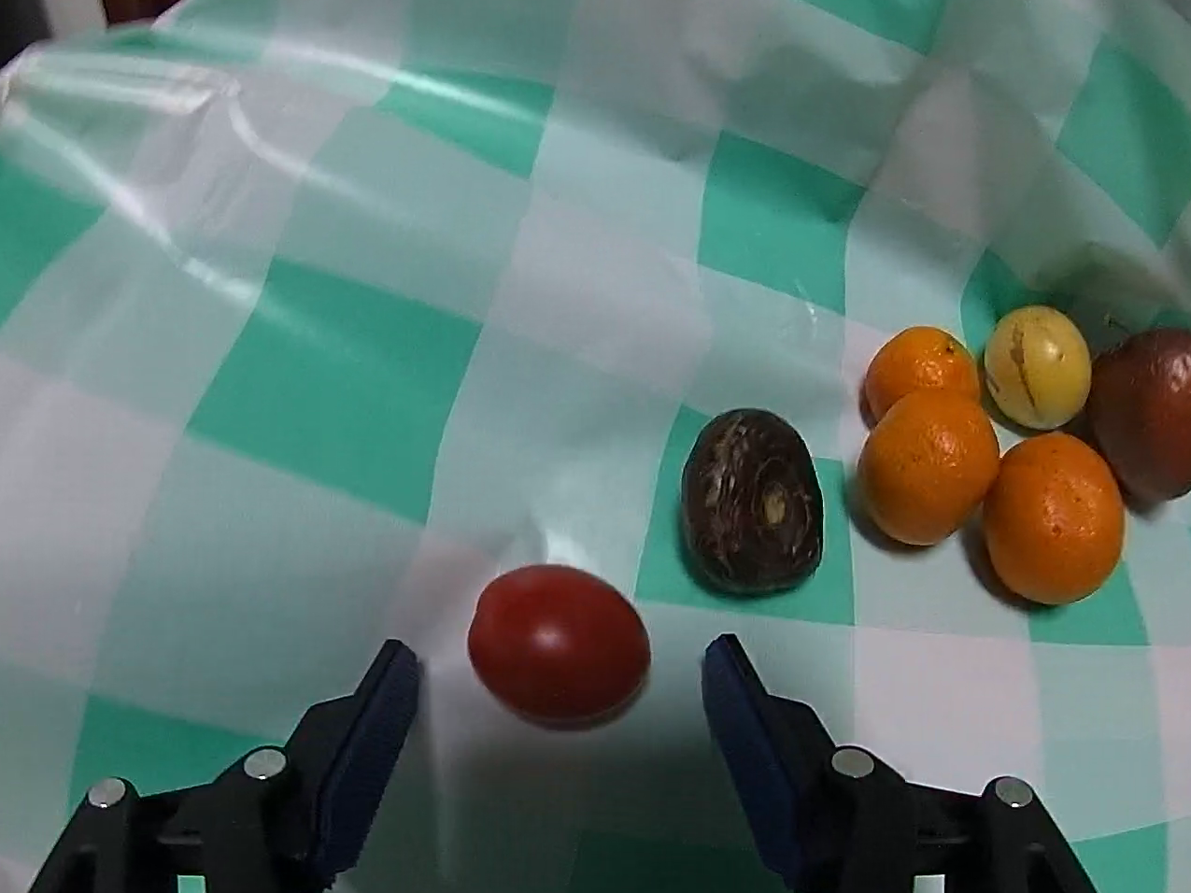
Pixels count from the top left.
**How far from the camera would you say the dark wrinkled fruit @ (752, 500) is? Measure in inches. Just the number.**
4.8

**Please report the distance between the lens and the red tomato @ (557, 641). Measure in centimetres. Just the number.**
10.6

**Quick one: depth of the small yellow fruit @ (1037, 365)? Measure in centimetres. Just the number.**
13.9

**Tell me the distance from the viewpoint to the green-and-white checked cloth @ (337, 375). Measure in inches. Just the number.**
4.4

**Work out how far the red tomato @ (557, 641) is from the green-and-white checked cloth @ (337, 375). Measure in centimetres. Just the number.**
7.0

